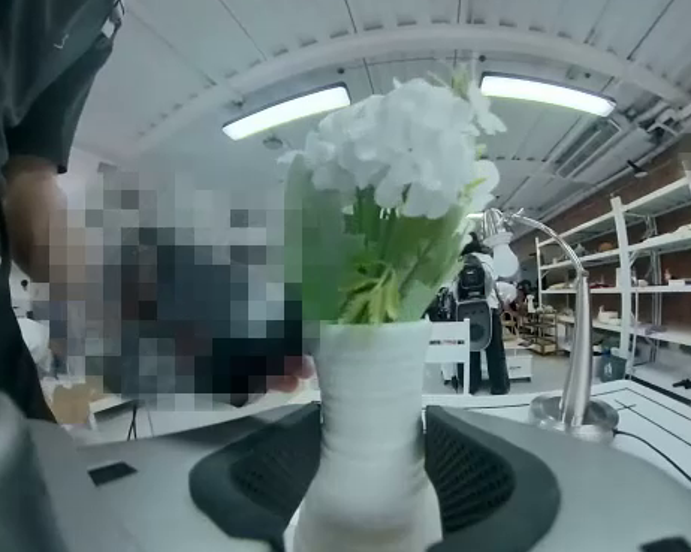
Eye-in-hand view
Checking pixel 527,183 against pixel 453,337, the one with less depth is pixel 453,337.
Pixel 561,355 is more remote from the camera than pixel 232,133 by 1.4 feet.
Along the camera's viewing axis, pixel 542,406 is 0.8 feet out.
Measured from the camera, the closer of pixel 543,150 and pixel 549,211 is pixel 543,150.
A string stretched from pixel 561,355 to pixel 453,337 would measure 9.6 feet.
